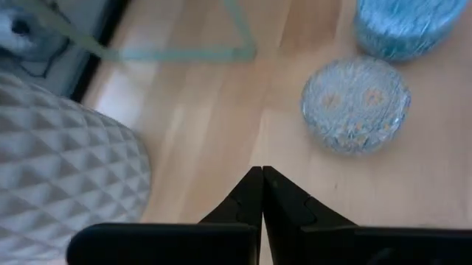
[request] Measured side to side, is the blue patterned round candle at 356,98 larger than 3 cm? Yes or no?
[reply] yes
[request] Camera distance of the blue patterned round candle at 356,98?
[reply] 14.3 cm
